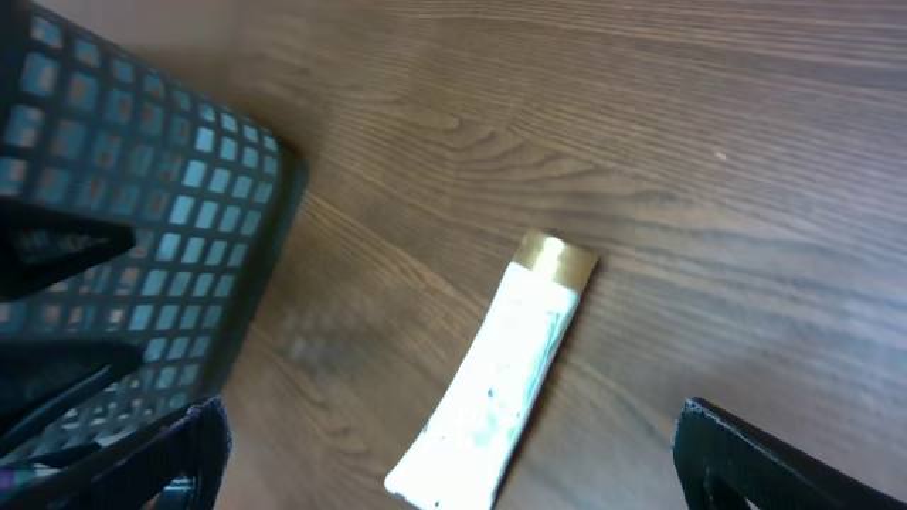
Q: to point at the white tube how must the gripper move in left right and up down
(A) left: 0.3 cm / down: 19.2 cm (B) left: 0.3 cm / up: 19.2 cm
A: (A) left: 0.3 cm / down: 19.2 cm
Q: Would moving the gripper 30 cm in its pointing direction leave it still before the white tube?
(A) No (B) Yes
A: (A) No
